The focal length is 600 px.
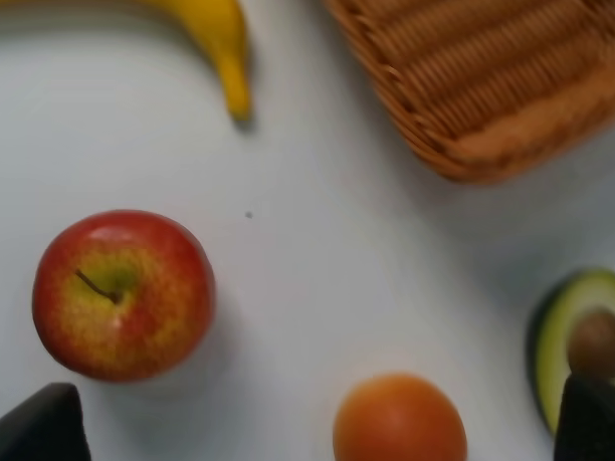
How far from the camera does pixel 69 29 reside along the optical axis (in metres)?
0.346

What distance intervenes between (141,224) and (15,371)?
0.397 feet

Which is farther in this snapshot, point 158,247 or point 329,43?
point 329,43

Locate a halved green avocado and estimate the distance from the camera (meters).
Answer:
[580,332], 0.319 meters

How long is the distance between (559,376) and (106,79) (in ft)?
0.974

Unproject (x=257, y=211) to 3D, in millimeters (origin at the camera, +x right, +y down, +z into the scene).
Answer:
(-29, -11, 350)

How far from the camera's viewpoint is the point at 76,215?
1.099 ft

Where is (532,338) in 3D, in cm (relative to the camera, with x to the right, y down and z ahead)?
(13.3, 6.4, 36.0)

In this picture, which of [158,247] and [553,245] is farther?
[553,245]

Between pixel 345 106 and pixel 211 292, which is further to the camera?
pixel 345 106

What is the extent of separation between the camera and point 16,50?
0.341 meters

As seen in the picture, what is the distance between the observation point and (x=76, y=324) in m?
0.257

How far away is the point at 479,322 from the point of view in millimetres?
358

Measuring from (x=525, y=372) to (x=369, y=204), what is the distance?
0.439 ft

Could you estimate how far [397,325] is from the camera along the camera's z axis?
0.351 metres

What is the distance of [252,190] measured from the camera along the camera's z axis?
35.1 centimetres

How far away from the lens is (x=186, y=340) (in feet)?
0.882

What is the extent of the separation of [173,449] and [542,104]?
0.920 ft
